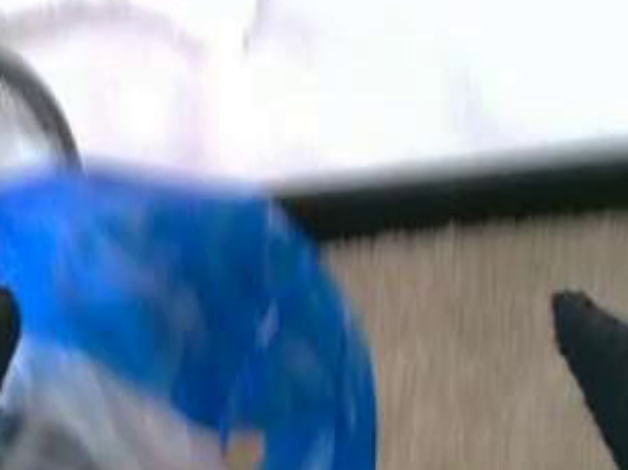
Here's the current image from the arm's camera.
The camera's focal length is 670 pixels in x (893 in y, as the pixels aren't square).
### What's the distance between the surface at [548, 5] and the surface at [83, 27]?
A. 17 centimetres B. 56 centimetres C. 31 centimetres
C.

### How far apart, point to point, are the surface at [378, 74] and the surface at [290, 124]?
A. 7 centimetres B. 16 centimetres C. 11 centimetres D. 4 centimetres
A.

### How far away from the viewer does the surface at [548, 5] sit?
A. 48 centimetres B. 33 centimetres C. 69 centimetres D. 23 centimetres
A.

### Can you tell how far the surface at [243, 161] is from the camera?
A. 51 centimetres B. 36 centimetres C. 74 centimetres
A.

